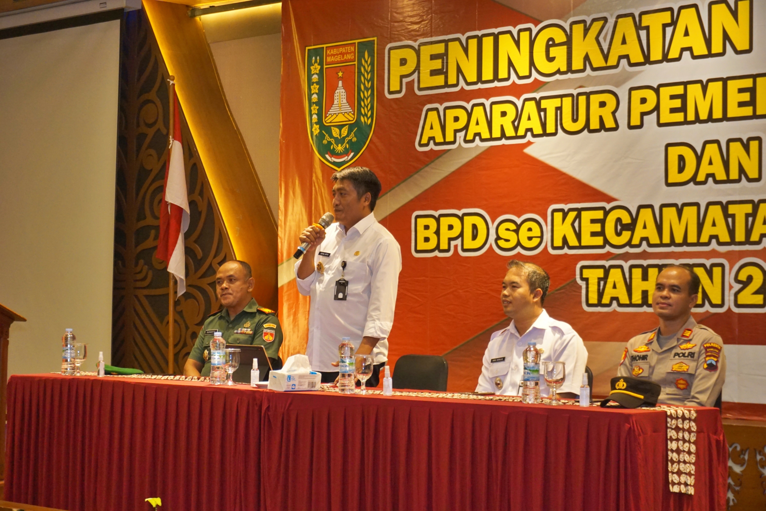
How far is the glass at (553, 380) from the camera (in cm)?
584.0
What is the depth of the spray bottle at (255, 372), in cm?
702.4
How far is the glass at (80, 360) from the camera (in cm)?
793.6
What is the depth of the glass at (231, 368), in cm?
702.0
